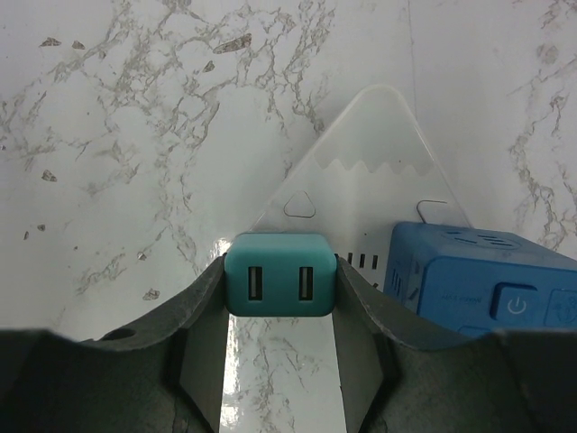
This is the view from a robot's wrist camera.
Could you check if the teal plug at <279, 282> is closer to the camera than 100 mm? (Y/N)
N.
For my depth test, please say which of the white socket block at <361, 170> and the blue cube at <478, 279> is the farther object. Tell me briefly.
The white socket block is further away.
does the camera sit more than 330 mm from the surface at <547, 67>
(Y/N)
N.
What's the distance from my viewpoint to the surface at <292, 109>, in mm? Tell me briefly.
221 mm, roughly.
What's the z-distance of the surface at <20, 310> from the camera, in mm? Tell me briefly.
Around 224 mm.
